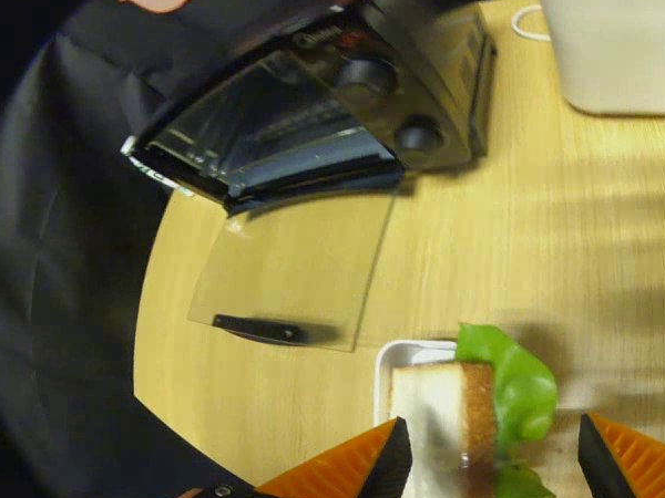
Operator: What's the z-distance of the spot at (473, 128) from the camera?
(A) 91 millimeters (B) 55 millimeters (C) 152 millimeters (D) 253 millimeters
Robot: D
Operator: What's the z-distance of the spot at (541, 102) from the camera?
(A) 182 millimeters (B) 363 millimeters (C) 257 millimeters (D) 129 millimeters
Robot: C
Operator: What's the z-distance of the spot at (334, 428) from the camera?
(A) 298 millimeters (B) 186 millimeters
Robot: A
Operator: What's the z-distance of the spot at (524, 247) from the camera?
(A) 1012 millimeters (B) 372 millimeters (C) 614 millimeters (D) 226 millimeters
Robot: D
